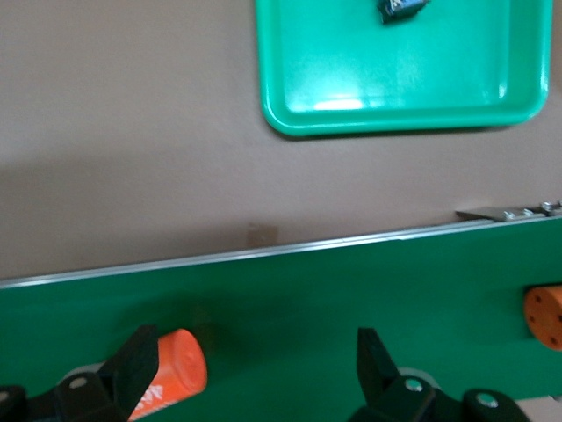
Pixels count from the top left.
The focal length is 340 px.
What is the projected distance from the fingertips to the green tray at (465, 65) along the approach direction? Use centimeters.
around 17.1 cm
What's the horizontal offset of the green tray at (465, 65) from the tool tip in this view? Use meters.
right: 0.183 m
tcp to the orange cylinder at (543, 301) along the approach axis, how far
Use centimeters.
around 8.6 cm
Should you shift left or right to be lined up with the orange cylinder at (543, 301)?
right
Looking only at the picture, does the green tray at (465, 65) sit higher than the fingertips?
yes
